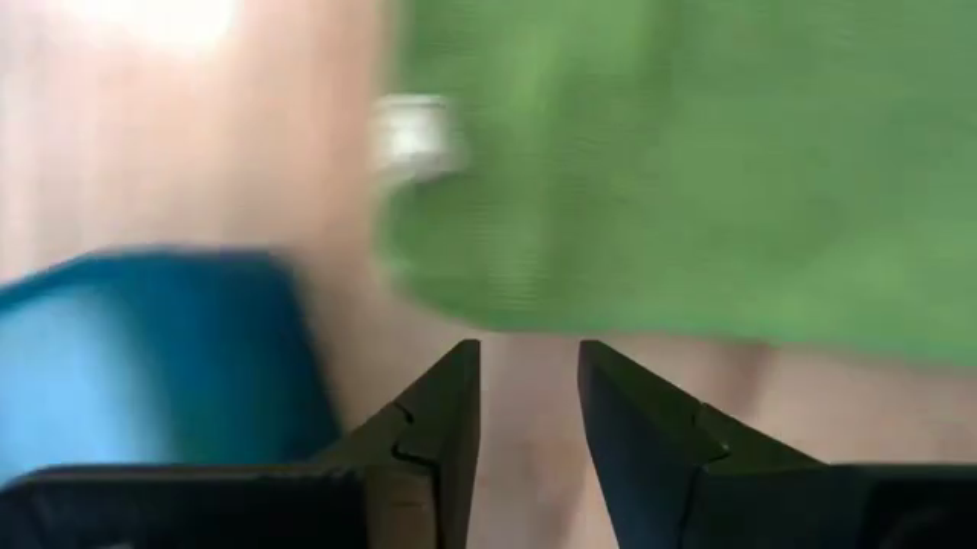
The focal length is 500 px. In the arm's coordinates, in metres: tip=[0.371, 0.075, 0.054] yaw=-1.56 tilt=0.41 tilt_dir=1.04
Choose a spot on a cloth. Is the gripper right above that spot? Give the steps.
Cloth: pixel (689, 168)
Spot straight below the gripper: (583, 314)
Gap right in the image ≈ 0.030 m
Gap up in the image ≈ 0.046 m
Image right, in the arm's axes = (cos(yaw), sin(yaw)) = (cos(-1.56), sin(-1.56)) = (0.011, -1.000)
Image up, in the arm's axes = (-sin(yaw), cos(yaw)) = (1.000, 0.011)
Move = gap right × image right + gap up × image up = 0.030 × (0.011, -1.000) + 0.046 × (1.000, 0.011) = (0.046, -0.029) m
Target = tip + move = (0.371, 0.075) + (0.046, -0.029) = (0.417, 0.046) m
Distance to move = √(0.046² + (-0.029)²) = 0.054 m
Lined up (within 0.02 m)? 0.054 ≥ 0.02, so no
